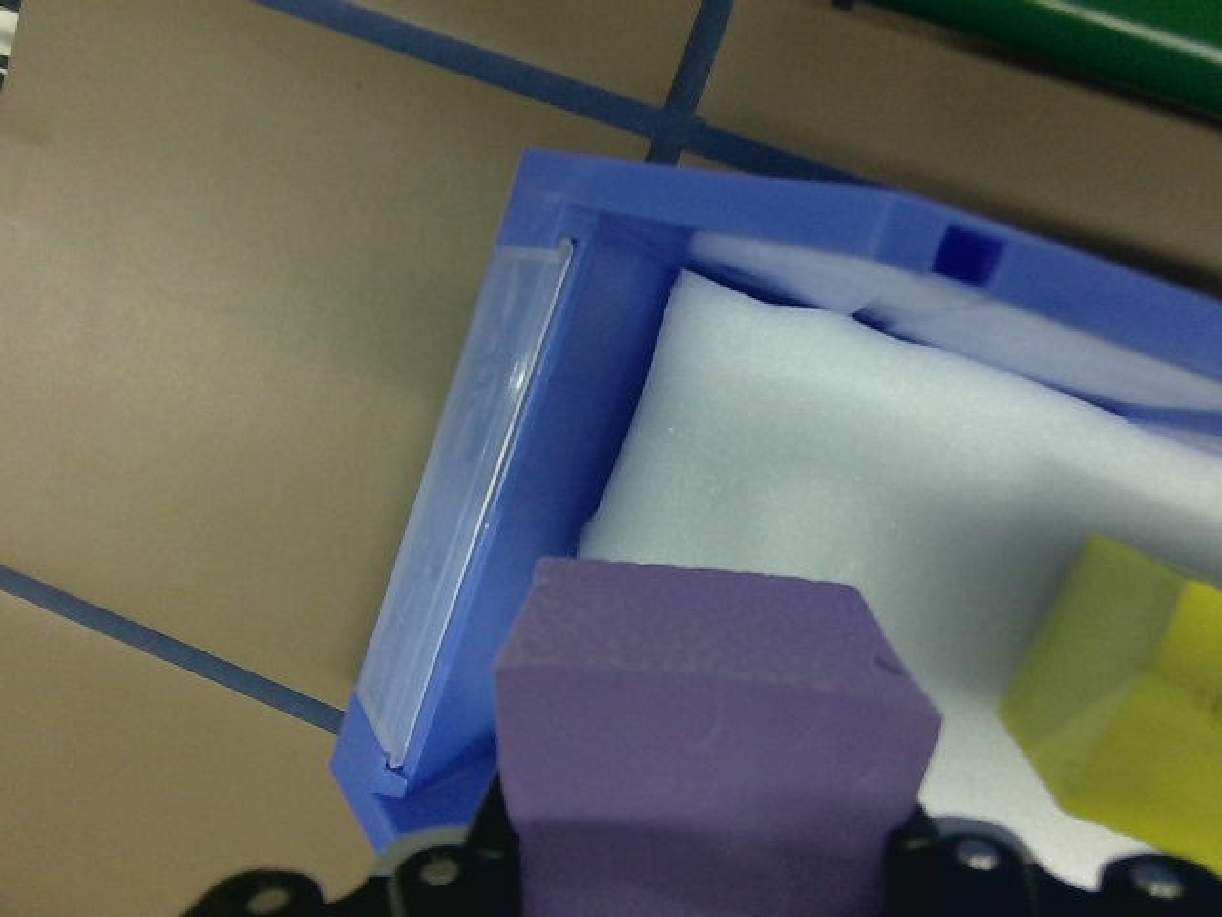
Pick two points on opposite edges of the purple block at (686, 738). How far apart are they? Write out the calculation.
Physical span ~ 5.8 cm
Edges: (499, 738), (934, 738)
Span in the image = 934 - 499 = 435 px
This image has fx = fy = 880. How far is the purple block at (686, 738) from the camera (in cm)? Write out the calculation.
Depth = focal length * physical span / span in the image = 880 * 5.8 / 435 = 11.7 cm
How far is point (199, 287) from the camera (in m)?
0.31
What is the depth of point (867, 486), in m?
0.26
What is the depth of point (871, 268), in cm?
15.8
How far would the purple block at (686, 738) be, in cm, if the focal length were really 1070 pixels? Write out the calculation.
Depth = focal length * physical span / span in the image = 1070 * 5.8 / 435 = 14.3 cm
